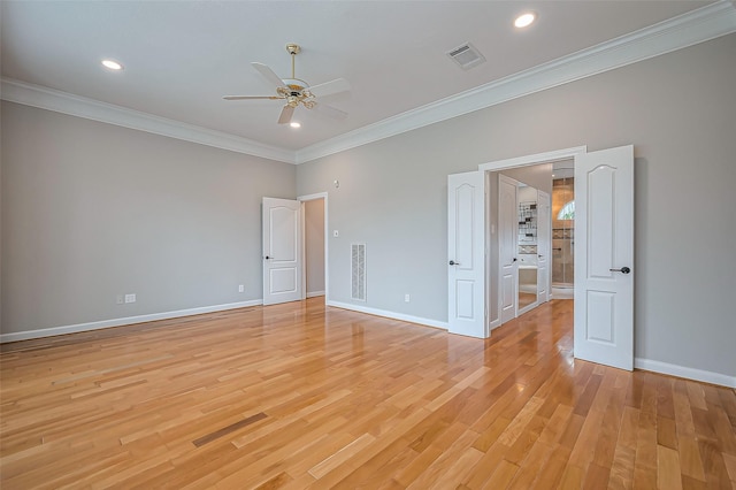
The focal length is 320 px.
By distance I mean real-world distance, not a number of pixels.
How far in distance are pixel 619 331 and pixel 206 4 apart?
4878 millimetres

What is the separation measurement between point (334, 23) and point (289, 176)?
4.43 meters

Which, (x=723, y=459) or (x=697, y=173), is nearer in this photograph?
(x=723, y=459)

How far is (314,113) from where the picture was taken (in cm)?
486

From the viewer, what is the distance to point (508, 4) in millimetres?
2660

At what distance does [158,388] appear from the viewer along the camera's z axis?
280 cm

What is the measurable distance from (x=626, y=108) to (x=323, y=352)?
163 inches

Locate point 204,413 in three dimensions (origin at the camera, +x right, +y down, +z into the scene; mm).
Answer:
(-1234, 1269, 2375)

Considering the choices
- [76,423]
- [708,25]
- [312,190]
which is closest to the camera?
[76,423]

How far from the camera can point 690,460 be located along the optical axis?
1.85 meters

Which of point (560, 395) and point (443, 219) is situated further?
point (443, 219)

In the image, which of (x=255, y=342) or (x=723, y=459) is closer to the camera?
(x=723, y=459)

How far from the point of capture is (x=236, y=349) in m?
3.81

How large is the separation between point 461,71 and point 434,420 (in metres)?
3.65

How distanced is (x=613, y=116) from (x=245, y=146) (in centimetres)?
582

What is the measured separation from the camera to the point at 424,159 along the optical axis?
15.9 feet

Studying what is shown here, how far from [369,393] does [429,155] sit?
11.4 ft

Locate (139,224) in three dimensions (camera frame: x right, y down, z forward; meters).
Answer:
(-3.64, -0.32, 5.03)

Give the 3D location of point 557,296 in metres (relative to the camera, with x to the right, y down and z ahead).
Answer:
(4.50, 1.22, 7.50)

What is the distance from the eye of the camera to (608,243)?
322cm

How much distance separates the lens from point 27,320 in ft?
13.6

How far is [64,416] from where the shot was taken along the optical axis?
2348 mm

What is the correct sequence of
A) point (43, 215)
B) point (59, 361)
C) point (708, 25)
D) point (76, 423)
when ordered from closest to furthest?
1. point (76, 423)
2. point (708, 25)
3. point (59, 361)
4. point (43, 215)
